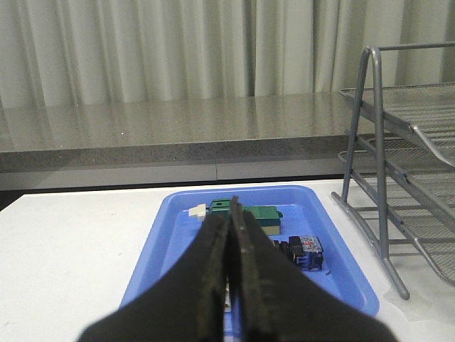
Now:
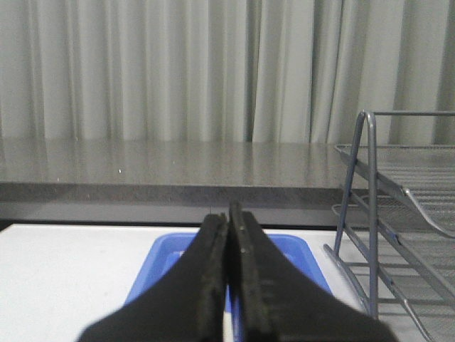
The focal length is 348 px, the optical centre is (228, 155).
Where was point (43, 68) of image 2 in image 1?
[34, 35]
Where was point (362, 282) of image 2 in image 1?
[372, 226]
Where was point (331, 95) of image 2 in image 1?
[334, 40]
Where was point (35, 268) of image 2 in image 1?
[49, 234]
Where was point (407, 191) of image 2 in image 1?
[414, 127]
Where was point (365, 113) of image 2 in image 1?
[369, 49]
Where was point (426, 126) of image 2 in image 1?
[435, 66]
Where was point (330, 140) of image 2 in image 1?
[334, 88]
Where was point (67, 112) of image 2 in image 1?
[64, 80]
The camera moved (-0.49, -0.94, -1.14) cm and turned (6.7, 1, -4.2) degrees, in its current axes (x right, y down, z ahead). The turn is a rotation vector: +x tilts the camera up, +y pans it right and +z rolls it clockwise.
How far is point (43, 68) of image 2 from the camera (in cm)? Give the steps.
Match in image 1: (34, 35)
Lens distortion: small
With the camera's turn undone = (34, 35) rotated by (-6.7, -1, 4.2) degrees = (41, 64)
Disparity in y = 64 - 68 = -4 px, too small to triangulate
Estimated depth ≈ 128.2 cm
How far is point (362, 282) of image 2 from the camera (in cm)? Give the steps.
Match in image 1: (372, 226)
Lens distortion: small
With the camera's turn undone = (372, 226) rotated by (-6.7, -1, 4.2) degrees = (362, 280)
Disparity in y = 280 - 282 = -2 px, too small to triangulate
Estimated depth ≈ 53.8 cm
